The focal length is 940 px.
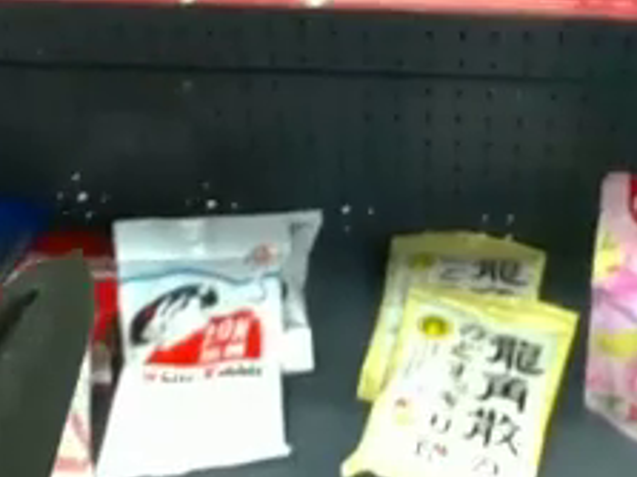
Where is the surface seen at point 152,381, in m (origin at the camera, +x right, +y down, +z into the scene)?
(-0.116, 0.102, 0.673)

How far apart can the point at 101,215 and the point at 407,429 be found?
37.3 cm

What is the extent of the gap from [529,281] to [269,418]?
0.811 ft

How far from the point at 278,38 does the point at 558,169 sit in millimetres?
243

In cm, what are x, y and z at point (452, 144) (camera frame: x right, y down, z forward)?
(10.9, -7.5, 75.4)

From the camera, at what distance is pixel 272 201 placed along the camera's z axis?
0.82m

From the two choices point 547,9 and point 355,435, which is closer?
point 547,9

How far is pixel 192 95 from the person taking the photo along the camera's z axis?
2.513 ft

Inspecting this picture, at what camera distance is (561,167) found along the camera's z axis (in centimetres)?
74.9

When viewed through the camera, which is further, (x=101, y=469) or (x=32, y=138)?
(x=32, y=138)

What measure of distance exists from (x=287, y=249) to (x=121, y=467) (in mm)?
214

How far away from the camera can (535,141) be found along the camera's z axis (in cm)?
73.8

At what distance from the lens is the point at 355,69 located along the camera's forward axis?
0.73 m

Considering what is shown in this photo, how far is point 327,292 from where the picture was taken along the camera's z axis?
0.77 m

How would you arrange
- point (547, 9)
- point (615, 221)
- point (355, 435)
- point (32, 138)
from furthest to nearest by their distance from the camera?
1. point (32, 138)
2. point (355, 435)
3. point (615, 221)
4. point (547, 9)

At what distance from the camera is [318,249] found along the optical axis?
805 mm

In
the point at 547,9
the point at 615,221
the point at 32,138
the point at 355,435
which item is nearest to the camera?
the point at 547,9

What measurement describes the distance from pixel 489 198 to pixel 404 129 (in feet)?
0.32

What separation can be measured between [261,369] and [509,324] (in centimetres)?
19.2

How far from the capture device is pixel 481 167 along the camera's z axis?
30.06 inches

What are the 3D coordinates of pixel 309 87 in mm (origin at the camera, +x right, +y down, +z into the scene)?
(-4, -117, 742)

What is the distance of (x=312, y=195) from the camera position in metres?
0.81
